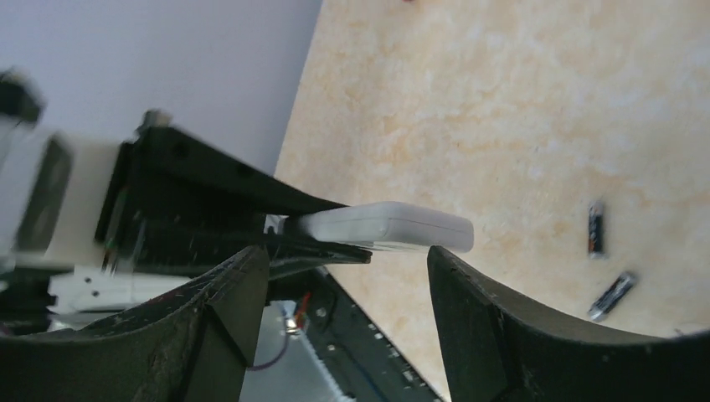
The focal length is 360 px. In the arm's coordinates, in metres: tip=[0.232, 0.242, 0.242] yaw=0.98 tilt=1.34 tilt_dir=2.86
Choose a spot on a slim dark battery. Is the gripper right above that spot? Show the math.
Slim dark battery: pixel (595, 228)
Where the gripper would land: (575, 285)
Error right in the image ≈ 0.026 m
Error up in the image ≈ 0.040 m
Image right, in the arm's axes = (cos(yaw), sin(yaw)) = (cos(0.98), sin(0.98)) = (0.557, 0.830)
Image up, in the arm's axes = (-sin(yaw), cos(yaw)) = (-0.830, 0.557)
Move = error right * image right + error up * image up = 0.026 * (0.557, 0.830) + 0.040 * (-0.830, 0.557) = (-0.019, 0.044) m
Target = tip + move = (0.232, 0.242) + (-0.019, 0.044) = (0.213, 0.286) m
Distance to move = sqrt((-0.019)^2 + 0.044^2) = 0.048 m
Lined up (within 0.02 m)? 0.048 >= 0.02, so no
